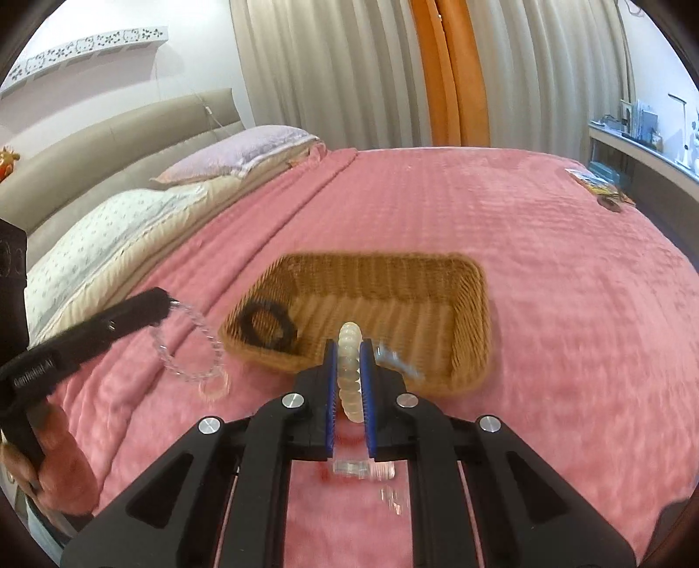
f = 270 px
<question>From the camera, how far is the point at <196, 88>?</question>
<answer>Approx. 1204mm</answer>
<question>Does the point at <202, 244> fall at a range of less than 200mm from the camera? Write 1 for yes and 0 for no.</question>
<answer>0</answer>
<question>What distance separates the point at <388, 427> from the camera?</question>
<answer>Approx. 73mm</answer>
<question>I'm checking: the point at <123, 206> further than 300mm from the camera? Write 1 for yes and 0 for no.</question>
<answer>1</answer>
